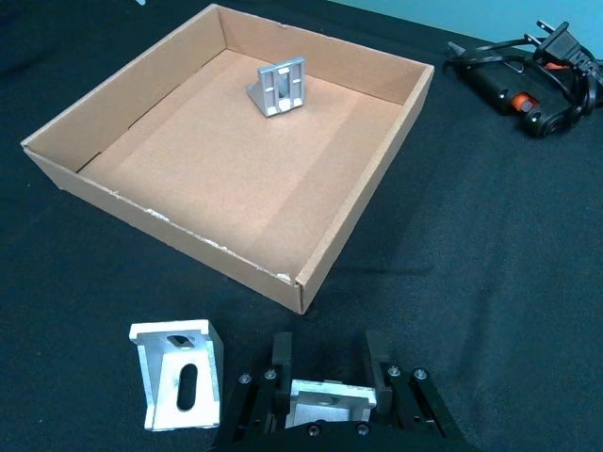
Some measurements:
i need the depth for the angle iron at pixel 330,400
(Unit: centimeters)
14

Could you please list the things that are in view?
There are silver metal brackets, a shallow cardboard box, a black cable with a plug and orange-red parts, a black gripper and a dark cloth.

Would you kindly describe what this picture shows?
A black gripper holds or hovers around a silver metal bracket on a dark cloth, with another bracket beside it, a shallow cardboard box with a bracket inside, and a bundled black cable with a plug in the background.

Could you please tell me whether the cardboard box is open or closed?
The cardboard box is open at the top.

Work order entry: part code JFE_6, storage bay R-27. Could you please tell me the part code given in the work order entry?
JFE_6

